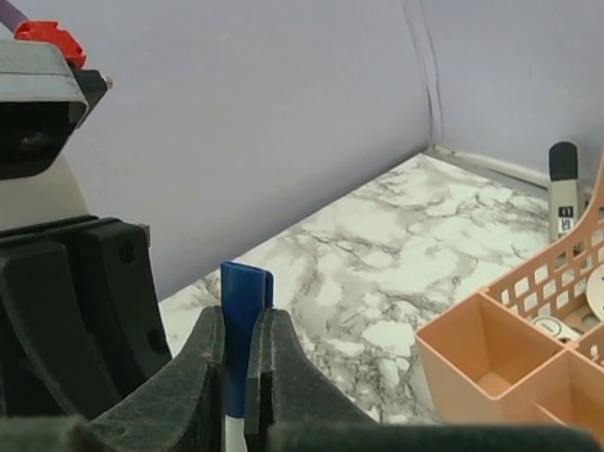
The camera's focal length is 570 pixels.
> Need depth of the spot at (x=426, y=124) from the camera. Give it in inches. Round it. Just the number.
34
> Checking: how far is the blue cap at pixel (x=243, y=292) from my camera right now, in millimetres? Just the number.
141
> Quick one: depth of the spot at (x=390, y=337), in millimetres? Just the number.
544
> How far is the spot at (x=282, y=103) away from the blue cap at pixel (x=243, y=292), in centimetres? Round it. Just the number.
62
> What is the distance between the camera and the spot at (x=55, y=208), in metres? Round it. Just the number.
0.19
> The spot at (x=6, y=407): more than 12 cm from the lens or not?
yes
